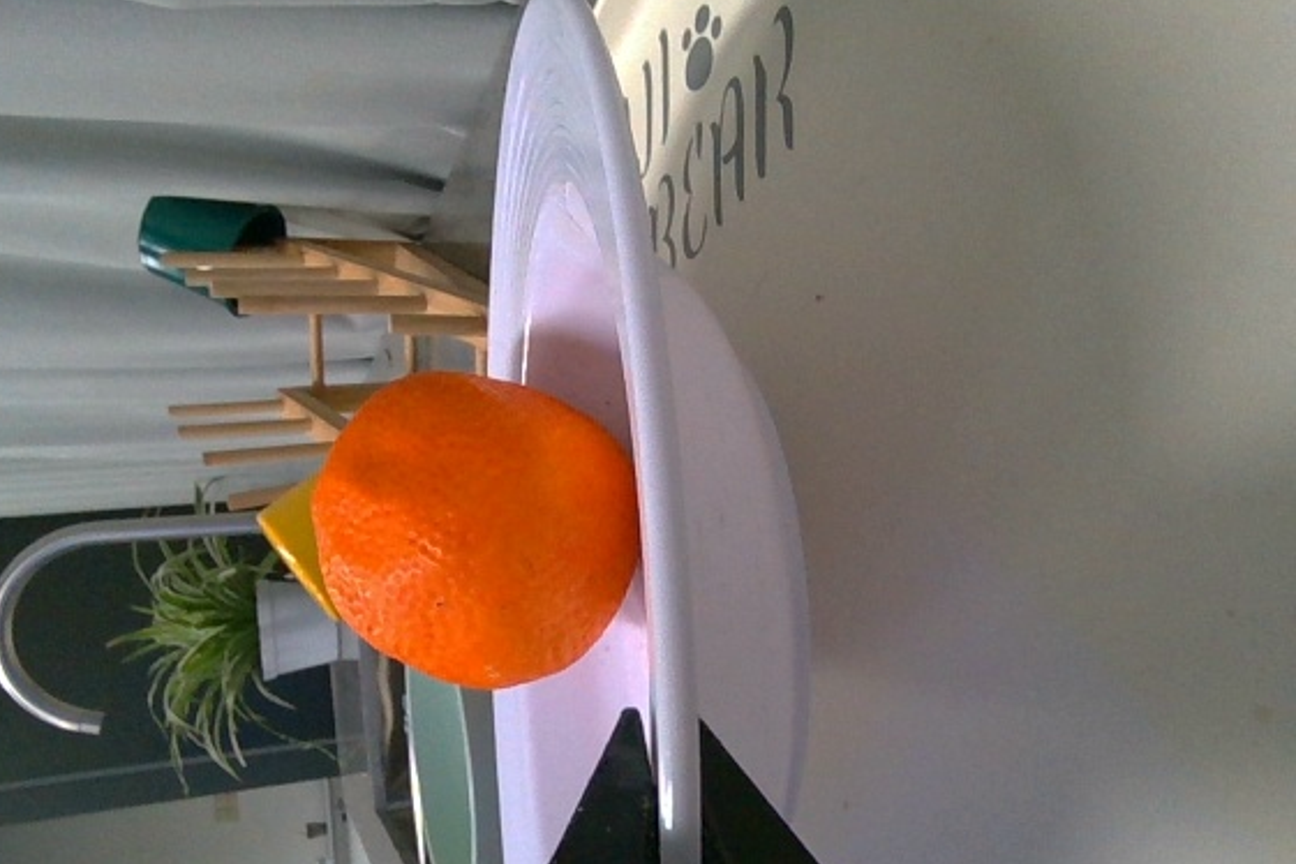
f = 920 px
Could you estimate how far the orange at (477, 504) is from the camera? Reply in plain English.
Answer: In this image, the depth of the orange at (477, 504) is roughly 16 cm.
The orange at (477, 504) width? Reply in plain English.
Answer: The estimated width of the orange at (477, 504) is 6 cm.
